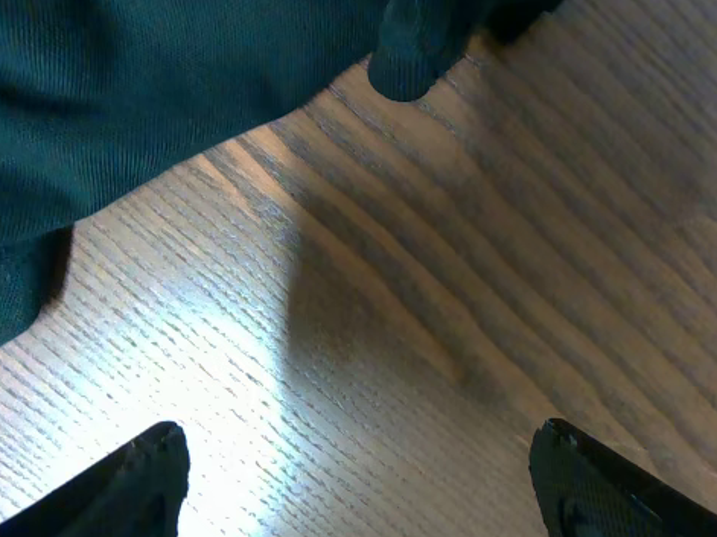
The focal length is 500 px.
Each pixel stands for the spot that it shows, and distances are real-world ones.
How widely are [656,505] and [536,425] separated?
9.4 cm

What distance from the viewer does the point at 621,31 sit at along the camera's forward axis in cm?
14.3

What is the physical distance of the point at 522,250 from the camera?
0.147 metres

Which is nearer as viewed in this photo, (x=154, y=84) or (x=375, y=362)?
(x=154, y=84)

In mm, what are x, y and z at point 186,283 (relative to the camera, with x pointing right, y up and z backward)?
(-50, -4, -145)

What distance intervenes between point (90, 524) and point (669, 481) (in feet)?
0.536

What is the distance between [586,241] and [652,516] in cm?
10.1

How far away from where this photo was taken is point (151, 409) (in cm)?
14.7

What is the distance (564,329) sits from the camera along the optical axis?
0.149 meters

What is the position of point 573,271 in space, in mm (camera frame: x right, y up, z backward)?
(64, -1, -148)

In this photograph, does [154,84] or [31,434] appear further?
[31,434]

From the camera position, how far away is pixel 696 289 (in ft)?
0.489

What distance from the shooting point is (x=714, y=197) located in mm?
147

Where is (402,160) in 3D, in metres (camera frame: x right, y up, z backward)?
(0.013, 0.031, -0.144)

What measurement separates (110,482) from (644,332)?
5.79 inches

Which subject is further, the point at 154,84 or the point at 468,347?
the point at 468,347

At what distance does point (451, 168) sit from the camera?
0.145 meters

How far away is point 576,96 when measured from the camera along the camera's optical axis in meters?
0.144

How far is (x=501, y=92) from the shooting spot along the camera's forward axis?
143mm

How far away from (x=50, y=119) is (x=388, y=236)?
9.2 cm

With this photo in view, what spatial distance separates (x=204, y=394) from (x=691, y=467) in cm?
15.3
